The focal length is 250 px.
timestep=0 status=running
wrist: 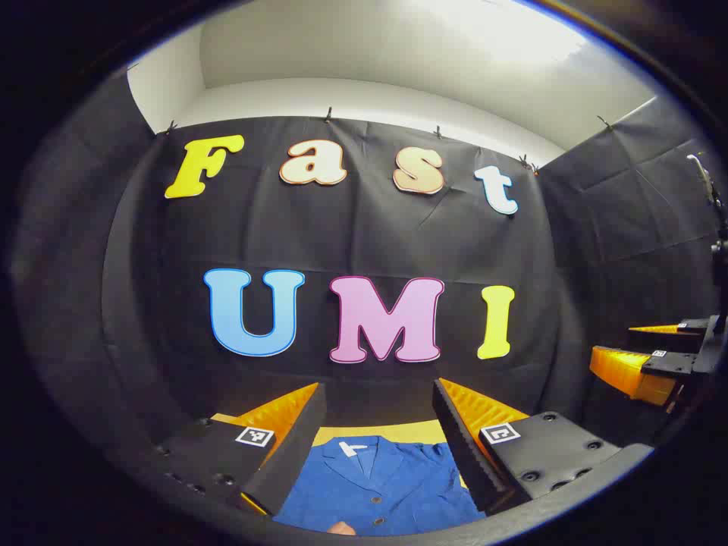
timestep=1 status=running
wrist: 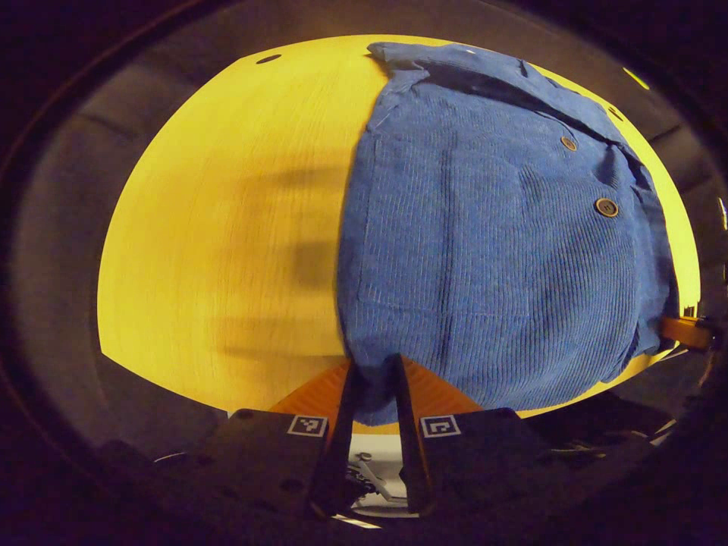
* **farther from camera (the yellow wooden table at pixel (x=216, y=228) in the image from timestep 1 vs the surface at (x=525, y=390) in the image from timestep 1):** yellow wooden table at pixel (x=216, y=228) in the image from timestep 1
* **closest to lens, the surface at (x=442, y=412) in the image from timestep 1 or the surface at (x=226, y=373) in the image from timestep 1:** surface at (x=442, y=412) in the image from timestep 1
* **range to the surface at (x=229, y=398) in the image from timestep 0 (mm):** 654
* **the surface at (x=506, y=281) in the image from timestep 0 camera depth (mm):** 789
